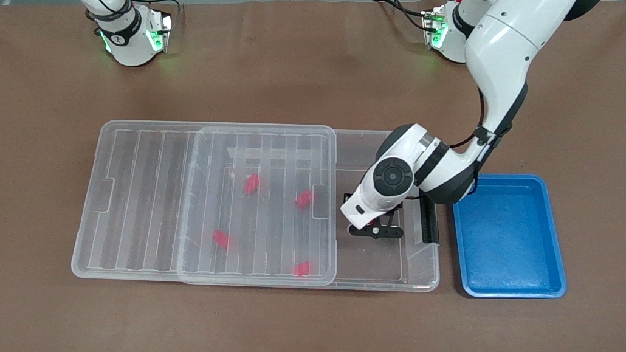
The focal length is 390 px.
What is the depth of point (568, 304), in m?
1.015
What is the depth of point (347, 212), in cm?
85.2
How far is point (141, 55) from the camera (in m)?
1.286
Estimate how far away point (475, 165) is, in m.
0.719
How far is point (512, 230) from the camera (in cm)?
108.9
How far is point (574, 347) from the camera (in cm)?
97.9
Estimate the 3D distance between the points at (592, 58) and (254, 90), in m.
1.115
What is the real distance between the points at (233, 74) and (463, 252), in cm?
88.4
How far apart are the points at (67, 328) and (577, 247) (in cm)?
138.0
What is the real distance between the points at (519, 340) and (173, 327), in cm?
88.4
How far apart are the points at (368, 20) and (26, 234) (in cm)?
126.4
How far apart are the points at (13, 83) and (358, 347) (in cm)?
134.8
